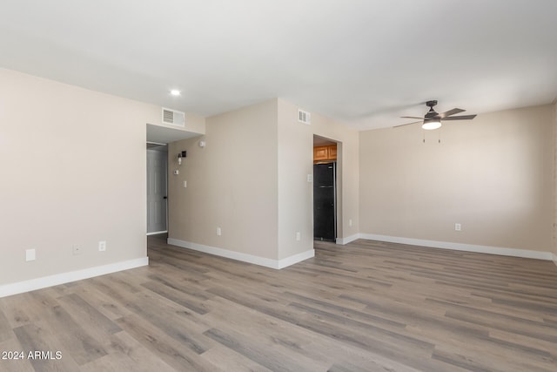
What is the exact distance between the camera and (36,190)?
318cm

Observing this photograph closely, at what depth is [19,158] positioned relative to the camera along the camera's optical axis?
3.08m

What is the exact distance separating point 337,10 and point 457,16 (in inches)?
36.9

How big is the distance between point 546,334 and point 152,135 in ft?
18.8

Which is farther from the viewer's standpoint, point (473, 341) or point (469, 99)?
point (469, 99)

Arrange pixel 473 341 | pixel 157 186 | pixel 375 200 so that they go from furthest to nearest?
pixel 157 186
pixel 375 200
pixel 473 341

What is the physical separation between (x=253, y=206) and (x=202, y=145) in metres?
1.67

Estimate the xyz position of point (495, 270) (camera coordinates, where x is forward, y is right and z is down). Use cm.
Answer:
(385, 305, 119)

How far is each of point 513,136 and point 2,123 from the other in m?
7.14

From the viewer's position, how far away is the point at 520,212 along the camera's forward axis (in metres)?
4.59

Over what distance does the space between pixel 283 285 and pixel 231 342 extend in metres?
1.30

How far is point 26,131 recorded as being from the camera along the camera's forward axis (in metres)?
3.12

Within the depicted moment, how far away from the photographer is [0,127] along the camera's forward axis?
9.71ft

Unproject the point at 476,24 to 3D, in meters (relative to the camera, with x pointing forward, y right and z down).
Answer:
(2.20, 1.59, -1.29)

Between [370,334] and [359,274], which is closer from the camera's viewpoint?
[370,334]

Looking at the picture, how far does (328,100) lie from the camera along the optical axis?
13.5 ft

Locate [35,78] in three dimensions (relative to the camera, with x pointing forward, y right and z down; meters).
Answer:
(3.16, -2.81, -1.24)

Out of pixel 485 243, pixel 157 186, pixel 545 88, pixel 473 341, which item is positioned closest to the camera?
pixel 473 341

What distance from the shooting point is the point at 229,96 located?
3850 millimetres

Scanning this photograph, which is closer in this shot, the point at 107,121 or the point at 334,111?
the point at 107,121

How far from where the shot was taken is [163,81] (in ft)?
10.9

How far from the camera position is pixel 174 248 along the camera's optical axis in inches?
208

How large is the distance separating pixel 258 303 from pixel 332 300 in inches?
30.2
